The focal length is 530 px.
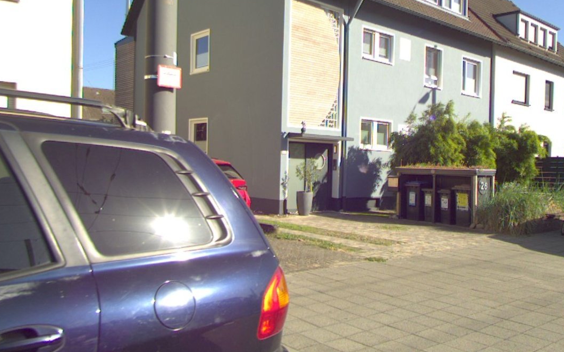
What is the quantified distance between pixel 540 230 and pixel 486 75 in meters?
11.4

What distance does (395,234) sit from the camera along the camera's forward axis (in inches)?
432

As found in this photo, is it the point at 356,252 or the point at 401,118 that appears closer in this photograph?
the point at 356,252

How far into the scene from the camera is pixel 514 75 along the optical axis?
23377 millimetres

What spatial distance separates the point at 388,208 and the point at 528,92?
11.6 metres

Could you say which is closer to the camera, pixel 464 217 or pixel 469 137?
pixel 464 217

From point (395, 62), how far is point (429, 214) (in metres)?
6.04

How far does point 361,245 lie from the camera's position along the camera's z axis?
31.2 ft

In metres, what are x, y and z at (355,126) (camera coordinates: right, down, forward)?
(2.37, -1.54, 16.85)

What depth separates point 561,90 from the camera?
26.6m

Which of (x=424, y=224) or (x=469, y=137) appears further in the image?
(x=469, y=137)

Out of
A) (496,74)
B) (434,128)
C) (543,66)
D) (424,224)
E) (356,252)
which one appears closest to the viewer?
(356,252)

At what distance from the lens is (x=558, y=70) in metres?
26.4

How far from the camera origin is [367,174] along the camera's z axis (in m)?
17.3

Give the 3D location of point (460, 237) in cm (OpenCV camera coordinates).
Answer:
(370, 123, 1093)

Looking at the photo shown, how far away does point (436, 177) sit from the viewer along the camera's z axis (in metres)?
14.0

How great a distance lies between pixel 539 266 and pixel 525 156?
41.9 ft

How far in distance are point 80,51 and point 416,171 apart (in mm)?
8960

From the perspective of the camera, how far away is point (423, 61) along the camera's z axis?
19.2 meters

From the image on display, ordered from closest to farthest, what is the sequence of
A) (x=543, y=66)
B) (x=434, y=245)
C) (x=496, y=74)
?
(x=434, y=245)
(x=496, y=74)
(x=543, y=66)

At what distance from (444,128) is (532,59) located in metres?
11.8

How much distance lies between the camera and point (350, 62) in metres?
16.5

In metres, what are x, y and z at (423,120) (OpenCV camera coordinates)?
(5.18, -1.96, 19.21)
